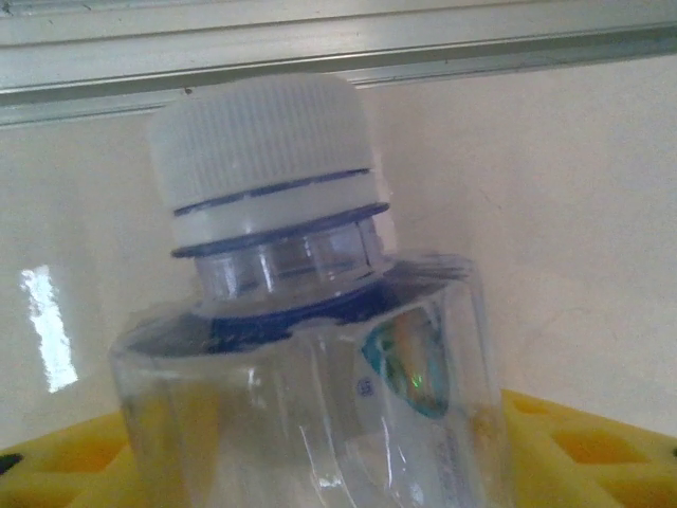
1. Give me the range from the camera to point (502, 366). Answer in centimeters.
10.3
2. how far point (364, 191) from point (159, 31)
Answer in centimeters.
5.9
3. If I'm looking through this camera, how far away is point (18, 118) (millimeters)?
91
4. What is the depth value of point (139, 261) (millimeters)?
88
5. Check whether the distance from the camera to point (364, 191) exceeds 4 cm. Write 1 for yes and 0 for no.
1
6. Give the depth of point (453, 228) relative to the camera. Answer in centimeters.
9.7
